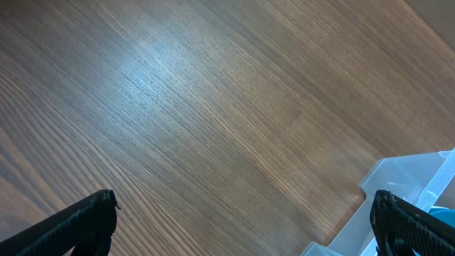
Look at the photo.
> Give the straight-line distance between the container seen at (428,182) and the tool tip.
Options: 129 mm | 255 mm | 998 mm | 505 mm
255 mm
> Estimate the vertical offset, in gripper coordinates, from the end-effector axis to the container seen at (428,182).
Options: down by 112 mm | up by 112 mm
down by 112 mm
